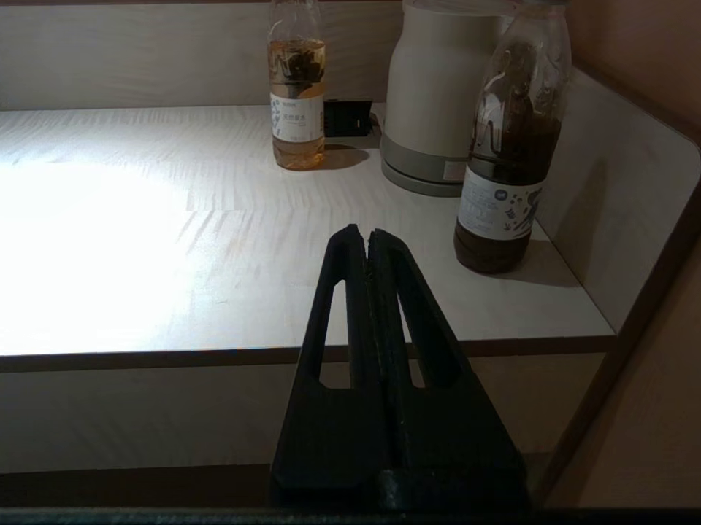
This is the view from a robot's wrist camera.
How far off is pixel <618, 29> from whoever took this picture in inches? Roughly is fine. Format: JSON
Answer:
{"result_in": 15}
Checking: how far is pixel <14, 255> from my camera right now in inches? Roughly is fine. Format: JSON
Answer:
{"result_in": 17}
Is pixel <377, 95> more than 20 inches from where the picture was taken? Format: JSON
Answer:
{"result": true}
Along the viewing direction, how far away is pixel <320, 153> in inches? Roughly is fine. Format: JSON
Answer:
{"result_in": 23}
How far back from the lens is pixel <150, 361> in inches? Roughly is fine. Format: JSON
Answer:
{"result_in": 14}
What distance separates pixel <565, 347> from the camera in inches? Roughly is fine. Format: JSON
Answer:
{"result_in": 15}
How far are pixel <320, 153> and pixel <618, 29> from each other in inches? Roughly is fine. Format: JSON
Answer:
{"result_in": 13}
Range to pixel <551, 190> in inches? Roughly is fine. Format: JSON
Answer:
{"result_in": 18}
